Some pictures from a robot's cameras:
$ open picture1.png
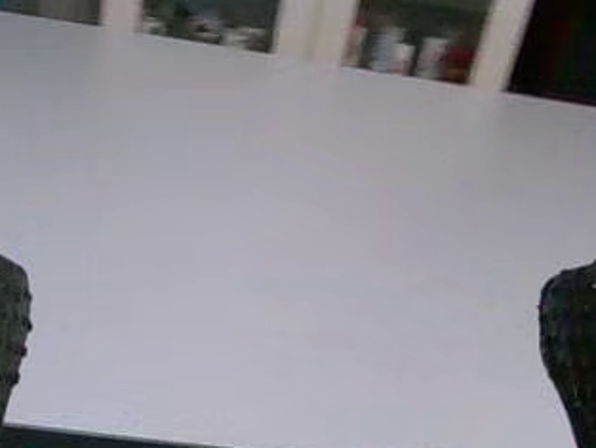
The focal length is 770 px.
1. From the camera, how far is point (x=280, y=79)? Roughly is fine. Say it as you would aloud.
thirty-two inches
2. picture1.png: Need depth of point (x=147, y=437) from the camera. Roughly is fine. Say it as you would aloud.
twelve inches
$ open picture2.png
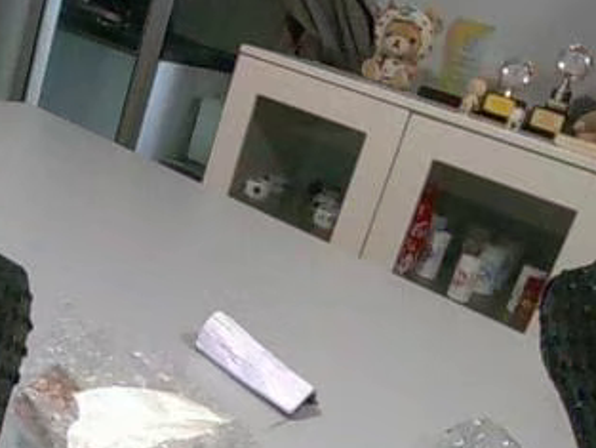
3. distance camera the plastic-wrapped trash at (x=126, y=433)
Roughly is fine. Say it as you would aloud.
fourteen inches
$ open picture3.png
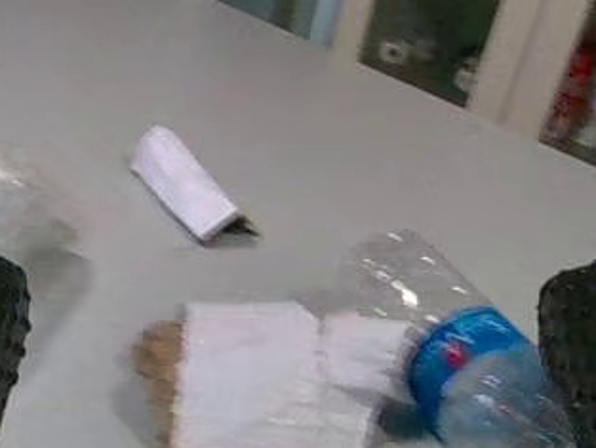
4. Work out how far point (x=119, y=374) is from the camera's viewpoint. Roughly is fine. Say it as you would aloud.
eleven inches
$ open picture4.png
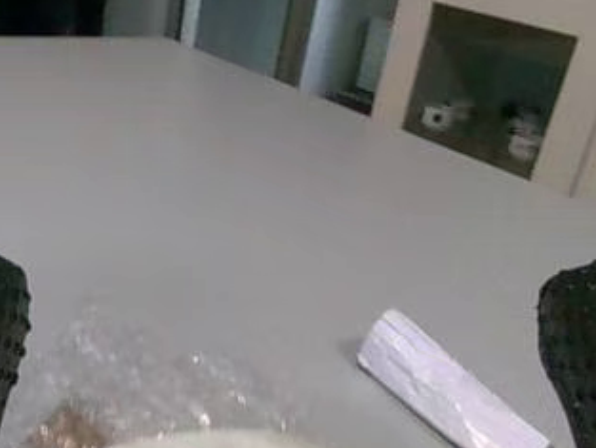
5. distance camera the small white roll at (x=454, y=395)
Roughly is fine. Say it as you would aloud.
fourteen inches
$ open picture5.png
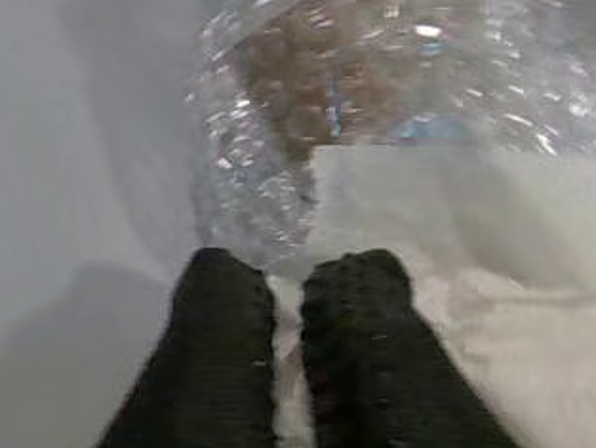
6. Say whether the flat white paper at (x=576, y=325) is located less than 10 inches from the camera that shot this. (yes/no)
yes
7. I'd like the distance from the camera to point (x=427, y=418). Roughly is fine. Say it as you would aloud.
three inches
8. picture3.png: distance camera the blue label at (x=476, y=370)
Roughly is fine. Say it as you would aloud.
eleven inches
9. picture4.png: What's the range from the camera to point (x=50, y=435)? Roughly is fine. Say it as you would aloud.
nine inches
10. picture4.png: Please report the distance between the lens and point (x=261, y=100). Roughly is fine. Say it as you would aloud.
thirty-two inches
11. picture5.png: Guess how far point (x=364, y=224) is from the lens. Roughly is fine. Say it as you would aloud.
five inches
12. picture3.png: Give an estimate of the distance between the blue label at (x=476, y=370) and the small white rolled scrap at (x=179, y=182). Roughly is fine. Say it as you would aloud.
eight inches
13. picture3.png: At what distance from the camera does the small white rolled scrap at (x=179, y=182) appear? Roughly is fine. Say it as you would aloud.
seventeen inches
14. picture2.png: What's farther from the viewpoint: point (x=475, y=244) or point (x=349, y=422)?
point (x=475, y=244)
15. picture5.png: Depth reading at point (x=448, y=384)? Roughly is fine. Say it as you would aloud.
three inches
